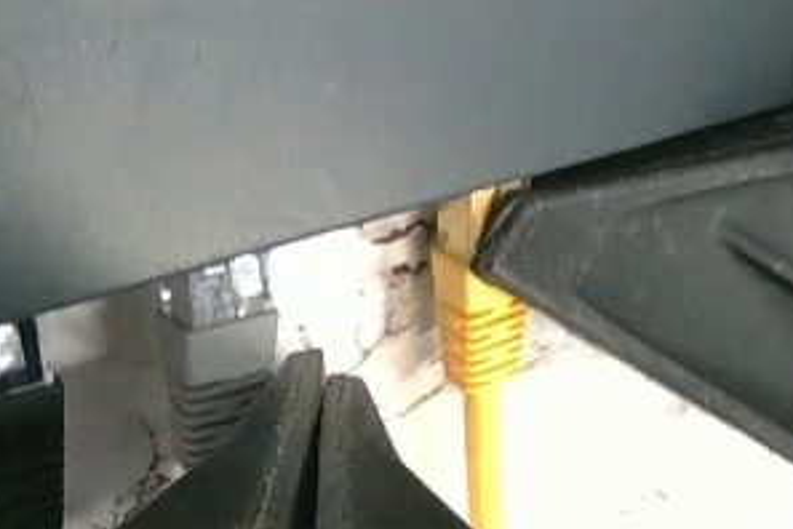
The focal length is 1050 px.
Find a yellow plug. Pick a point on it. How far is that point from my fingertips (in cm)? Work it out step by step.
Where the fingertips would meet: pixel (325, 398), depth ≈ 14.9 cm
Yellow plug: pixel (479, 313), depth ≈ 15.6 cm
Ahead = object depth − fingertip depth = 15.6 − 14.9 = 0.7 cm
Right of the fingertips ≈ 2.3 cm
Down from the fingertips ≈ -1.2 cm
Straight-line distance = √(ahead² + right² + down²) = √(0.7² + 2.3² + (-1.2)²) = 2.7 cm
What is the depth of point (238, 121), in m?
0.109
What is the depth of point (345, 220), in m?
0.122
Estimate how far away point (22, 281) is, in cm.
10.0
